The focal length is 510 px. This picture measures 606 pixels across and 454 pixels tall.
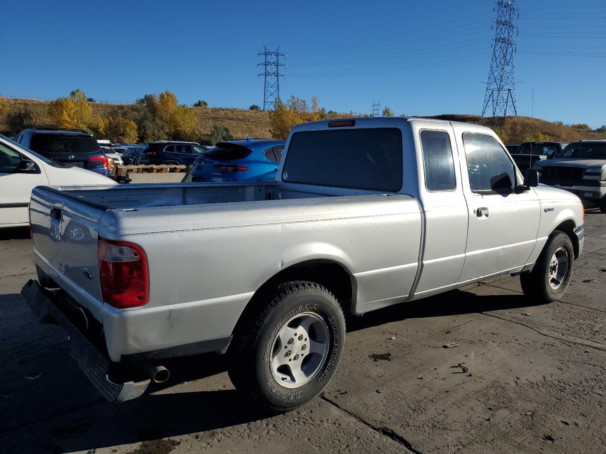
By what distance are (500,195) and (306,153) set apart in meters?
1.84

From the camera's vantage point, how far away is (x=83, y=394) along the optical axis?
344 cm

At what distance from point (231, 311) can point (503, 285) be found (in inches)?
183

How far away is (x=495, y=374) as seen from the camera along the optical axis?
3889mm

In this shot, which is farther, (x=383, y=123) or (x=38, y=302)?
(x=383, y=123)

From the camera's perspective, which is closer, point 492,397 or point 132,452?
point 132,452

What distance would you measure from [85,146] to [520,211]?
936cm

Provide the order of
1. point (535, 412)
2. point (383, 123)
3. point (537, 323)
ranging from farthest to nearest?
point (537, 323) > point (383, 123) > point (535, 412)

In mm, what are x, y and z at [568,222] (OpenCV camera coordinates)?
(2971, -45, 5668)

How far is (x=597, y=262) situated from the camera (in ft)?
25.7

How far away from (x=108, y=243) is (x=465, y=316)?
3.90 metres

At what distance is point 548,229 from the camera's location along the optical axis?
207 inches

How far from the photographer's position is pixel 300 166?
4914 millimetres

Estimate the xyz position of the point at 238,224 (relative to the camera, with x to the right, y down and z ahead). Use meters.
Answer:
(-0.36, -0.01, 2.81)

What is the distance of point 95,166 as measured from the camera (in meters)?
10.9

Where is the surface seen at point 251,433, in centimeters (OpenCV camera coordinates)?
(-31, 125, 305)

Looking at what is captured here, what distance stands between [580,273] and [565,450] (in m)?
4.90

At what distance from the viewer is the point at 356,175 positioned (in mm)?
4332

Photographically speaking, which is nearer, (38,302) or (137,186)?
(38,302)

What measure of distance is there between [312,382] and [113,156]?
989 inches

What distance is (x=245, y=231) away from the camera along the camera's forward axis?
2.83 m

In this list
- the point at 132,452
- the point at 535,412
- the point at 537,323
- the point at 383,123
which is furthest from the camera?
the point at 537,323

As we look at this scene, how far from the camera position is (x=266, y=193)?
5.14 metres
